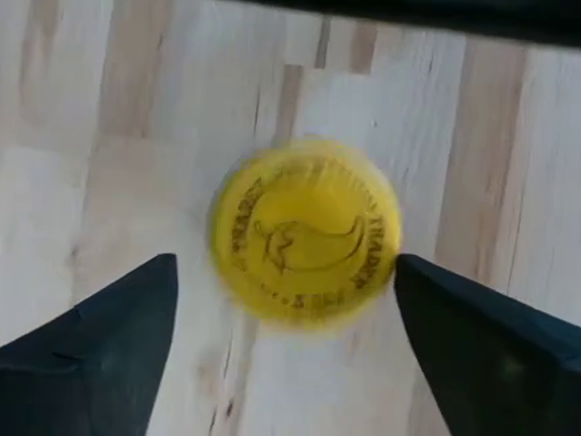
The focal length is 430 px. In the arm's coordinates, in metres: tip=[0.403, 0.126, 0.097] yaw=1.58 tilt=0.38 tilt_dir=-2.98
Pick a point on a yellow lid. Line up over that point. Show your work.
Yellow lid: pixel (307, 214)
Going straight down, the gripper lands at: (288, 270)
Gap right in the image ~ 0.004 m
Gap up in the image ~ 0.014 m
Image right, in the arm's axes = (cos(yaw), sin(yaw)) = (cos(1.58), sin(1.58)) = (-0.009, 1.000)
Image up, in the arm's axes = (-sin(yaw), cos(yaw)) = (-1.000, -0.009)
Move = gap right * image right + gap up * image up = 0.004 * (-0.009, 1.000) + 0.014 * (-1.000, -0.009) = (-0.014, 0.004) m
Goal = tip + move = (0.403, 0.126) + (-0.014, 0.004) = (0.389, 0.130) m
Distance to move = sqrt((-0.014)**2 + 0.004**2) = 0.015 m
Lined up before moving (within 0.02 m)? 0.015 < 0.02, so yes
